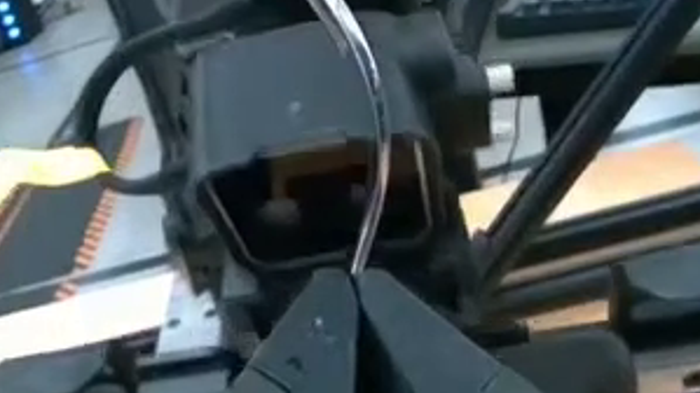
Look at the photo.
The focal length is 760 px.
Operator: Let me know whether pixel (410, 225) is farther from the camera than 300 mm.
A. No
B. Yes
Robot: A. No
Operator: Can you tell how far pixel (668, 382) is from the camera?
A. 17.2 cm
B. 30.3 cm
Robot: A. 17.2 cm
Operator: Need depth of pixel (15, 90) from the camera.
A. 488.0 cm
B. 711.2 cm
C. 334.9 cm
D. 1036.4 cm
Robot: A. 488.0 cm
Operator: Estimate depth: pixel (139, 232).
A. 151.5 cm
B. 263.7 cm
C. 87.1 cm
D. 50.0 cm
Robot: B. 263.7 cm
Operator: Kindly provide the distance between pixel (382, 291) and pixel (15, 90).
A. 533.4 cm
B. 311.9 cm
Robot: A. 533.4 cm
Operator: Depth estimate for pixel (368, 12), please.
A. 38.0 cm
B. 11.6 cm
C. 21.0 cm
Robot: C. 21.0 cm
